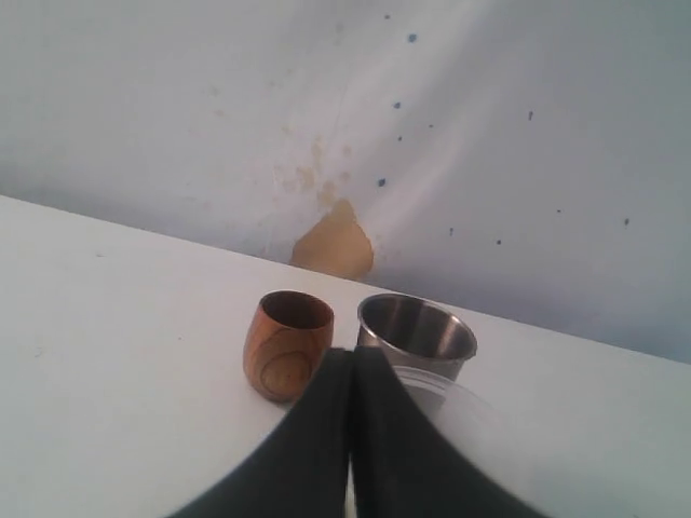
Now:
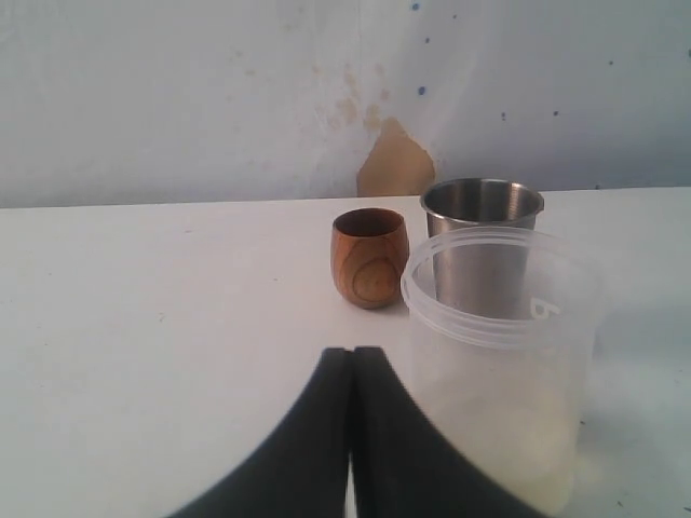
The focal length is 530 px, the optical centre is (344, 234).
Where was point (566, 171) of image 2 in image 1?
[493, 298]
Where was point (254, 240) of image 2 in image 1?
[169, 284]
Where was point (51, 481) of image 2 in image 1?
out of view
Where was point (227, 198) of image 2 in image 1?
[154, 226]
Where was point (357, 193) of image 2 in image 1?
[291, 261]
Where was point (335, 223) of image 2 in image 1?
[262, 301]
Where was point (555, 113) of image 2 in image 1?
[498, 242]
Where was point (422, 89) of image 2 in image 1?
[383, 181]
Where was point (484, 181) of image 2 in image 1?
[424, 305]
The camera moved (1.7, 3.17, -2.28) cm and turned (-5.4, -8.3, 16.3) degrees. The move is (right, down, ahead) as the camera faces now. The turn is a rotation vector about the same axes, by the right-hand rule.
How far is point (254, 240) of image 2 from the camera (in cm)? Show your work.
Same point in image 1: (169, 284)
Lens distortion: small
With the camera's turn undone = (169, 284) rotated by (5.4, 8.3, -16.3) degrees = (264, 268)
Disparity in y = 268 - 240 = 28 px
Pixels from centre = 268 - 234 = 34 px
Depth = (focal length × move down - pixels from centre × move ahead) / disparity = (530 × 3.17 - 34 × (-2.28)) / 28 = (1680.1 - (-77.52)) / 28 = 1757.62 / 28 = 62.8 cm
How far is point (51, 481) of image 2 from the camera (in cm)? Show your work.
Same point in image 1: out of view, so can't triangulate
Depth by eye ≈ 32.7 cm
